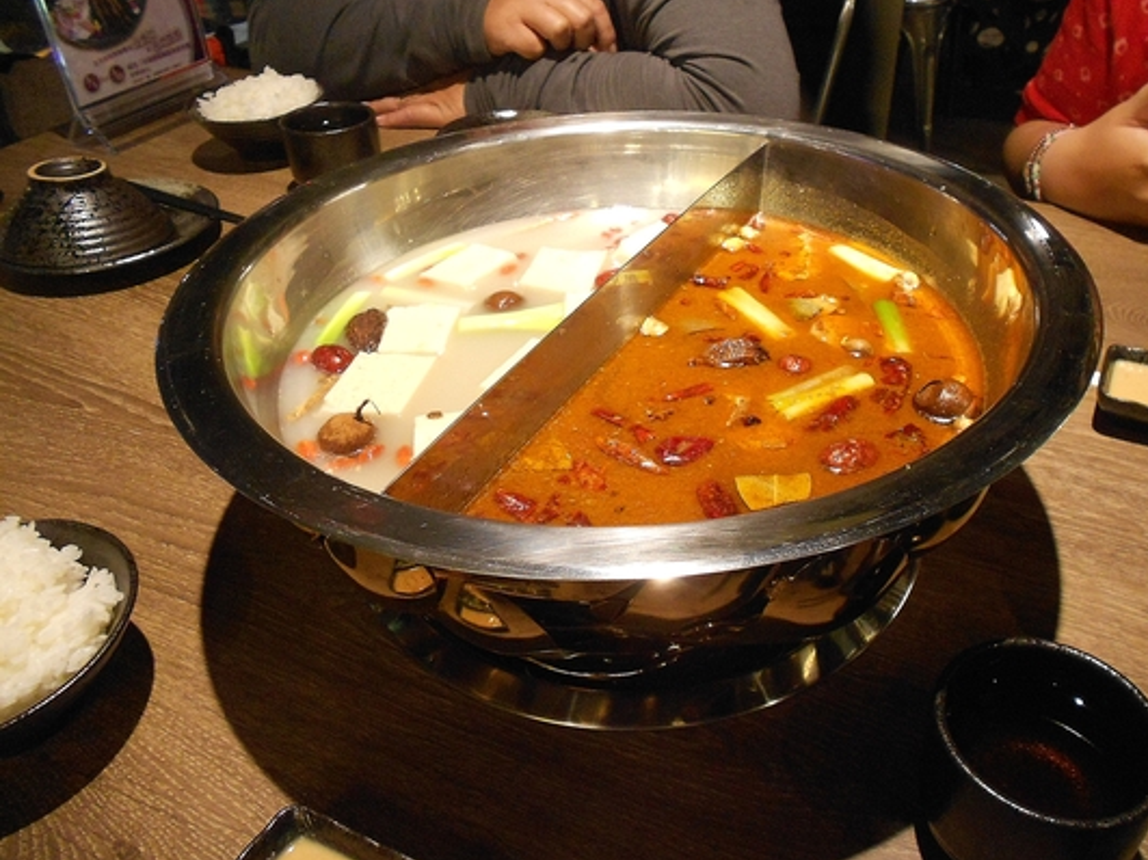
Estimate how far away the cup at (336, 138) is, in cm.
85.3
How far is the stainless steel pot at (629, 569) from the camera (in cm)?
46.0
